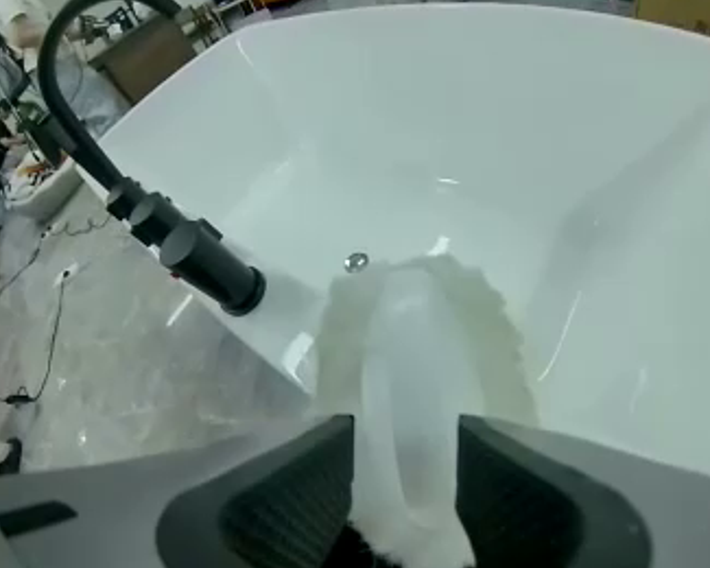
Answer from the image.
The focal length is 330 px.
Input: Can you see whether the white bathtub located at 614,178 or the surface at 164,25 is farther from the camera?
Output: The surface at 164,25
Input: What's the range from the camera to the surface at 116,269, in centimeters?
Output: ~146.4 centimeters
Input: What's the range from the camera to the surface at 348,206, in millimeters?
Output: ~966 millimeters
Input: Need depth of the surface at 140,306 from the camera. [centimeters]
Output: ~126.5 centimeters
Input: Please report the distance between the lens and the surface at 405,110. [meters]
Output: ~0.794 meters
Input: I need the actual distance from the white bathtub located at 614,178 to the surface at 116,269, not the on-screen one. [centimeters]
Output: ~194.1 centimeters
